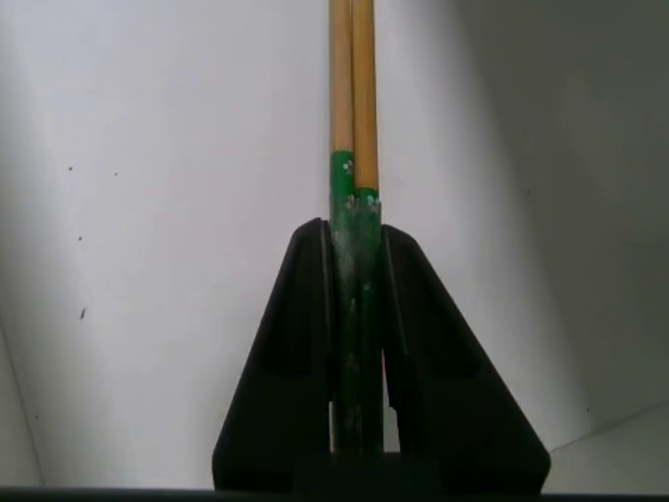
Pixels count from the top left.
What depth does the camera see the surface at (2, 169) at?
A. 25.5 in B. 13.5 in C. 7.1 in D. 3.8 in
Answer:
C. 7.1 in
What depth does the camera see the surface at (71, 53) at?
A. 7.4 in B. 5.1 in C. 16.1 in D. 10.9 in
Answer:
A. 7.4 in
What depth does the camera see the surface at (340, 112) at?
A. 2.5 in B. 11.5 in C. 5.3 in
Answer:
C. 5.3 in
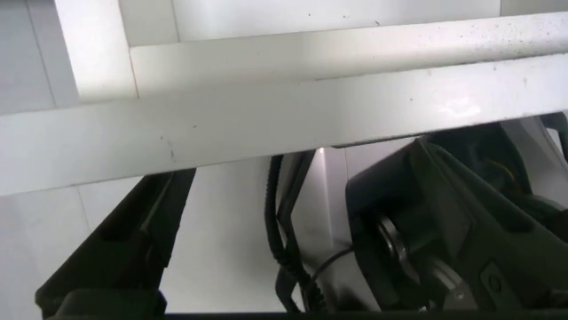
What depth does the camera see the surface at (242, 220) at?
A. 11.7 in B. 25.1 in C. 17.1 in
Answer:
B. 25.1 in
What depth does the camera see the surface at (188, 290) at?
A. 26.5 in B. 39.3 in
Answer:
A. 26.5 in
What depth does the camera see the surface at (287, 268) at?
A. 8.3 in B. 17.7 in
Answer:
B. 17.7 in
